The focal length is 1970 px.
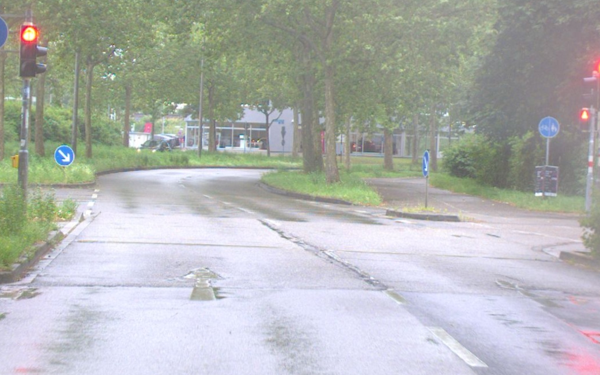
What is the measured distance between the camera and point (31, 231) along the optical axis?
970 inches

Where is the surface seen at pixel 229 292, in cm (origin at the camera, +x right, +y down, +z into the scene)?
(-68, 102, 1933)

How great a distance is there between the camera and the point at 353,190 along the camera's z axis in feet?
194

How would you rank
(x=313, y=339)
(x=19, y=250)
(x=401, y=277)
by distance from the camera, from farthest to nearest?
(x=401, y=277) > (x=19, y=250) > (x=313, y=339)

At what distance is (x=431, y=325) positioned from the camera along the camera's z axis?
53.9 feet

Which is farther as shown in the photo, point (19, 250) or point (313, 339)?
point (19, 250)

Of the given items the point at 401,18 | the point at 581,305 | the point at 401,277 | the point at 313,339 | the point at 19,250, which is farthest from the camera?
the point at 401,18

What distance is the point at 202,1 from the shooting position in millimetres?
66599

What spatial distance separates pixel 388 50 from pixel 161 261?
48.9 metres

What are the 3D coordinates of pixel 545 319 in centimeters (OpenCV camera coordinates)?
(220, 118, 1772)

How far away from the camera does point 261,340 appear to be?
15.0 metres

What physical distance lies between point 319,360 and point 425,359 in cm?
78

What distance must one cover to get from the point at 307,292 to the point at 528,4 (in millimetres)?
47797

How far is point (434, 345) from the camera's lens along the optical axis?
591 inches

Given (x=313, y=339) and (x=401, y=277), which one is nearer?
(x=313, y=339)

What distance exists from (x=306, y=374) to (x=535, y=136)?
218 ft

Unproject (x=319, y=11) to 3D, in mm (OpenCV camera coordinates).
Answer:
(688, -6344, 71531)

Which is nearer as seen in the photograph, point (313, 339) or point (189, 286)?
point (313, 339)

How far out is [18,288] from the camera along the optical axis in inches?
781

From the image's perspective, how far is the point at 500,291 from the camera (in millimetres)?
20766

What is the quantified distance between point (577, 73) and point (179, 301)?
165 ft

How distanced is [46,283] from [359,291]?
322 cm

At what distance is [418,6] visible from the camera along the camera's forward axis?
7642cm
